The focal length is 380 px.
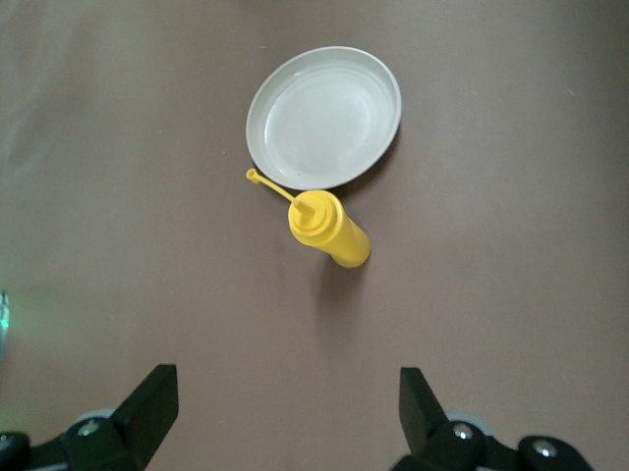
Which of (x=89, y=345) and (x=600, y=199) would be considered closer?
(x=600, y=199)

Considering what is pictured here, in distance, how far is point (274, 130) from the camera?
0.502m

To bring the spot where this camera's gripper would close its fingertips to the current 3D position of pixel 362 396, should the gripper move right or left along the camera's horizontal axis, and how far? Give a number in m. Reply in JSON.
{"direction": "right", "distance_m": 0.058}

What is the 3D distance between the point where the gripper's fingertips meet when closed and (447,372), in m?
0.265

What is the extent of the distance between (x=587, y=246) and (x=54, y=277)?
0.686 metres

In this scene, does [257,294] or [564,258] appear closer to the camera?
[564,258]

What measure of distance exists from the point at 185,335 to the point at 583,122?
0.514 meters

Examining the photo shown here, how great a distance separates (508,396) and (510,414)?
0.015m

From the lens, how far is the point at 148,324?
0.493 meters

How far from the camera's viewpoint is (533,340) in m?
0.362

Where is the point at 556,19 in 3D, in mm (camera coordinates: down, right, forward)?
(-253, 277, 436)

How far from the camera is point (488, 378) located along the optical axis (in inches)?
14.36

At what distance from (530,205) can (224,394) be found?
396mm

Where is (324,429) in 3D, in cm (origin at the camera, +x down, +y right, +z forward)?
(20.2, 0.8, 39.6)

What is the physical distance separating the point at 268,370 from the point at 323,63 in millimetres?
390

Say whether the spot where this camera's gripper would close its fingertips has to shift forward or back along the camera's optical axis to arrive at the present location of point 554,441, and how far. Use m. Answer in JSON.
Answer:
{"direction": "back", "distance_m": 0.067}

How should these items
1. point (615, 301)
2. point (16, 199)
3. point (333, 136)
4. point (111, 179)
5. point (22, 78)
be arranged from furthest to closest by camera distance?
point (22, 78)
point (16, 199)
point (111, 179)
point (333, 136)
point (615, 301)

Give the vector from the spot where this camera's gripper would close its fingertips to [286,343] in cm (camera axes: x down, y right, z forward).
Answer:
(6.2, -2.4, 26.7)

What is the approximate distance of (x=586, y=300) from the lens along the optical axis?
1.173 ft

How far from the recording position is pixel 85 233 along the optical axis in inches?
22.26

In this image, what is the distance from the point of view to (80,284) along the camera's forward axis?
1.786 ft

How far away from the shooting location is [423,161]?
1.439ft

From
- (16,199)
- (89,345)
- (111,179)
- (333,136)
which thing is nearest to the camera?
(333,136)

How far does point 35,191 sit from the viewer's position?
62.0 centimetres

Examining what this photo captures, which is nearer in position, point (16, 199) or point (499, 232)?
point (499, 232)

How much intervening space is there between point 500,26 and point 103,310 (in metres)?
0.630

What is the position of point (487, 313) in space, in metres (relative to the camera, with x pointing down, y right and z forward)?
(0.077, 0.171, 0.379)
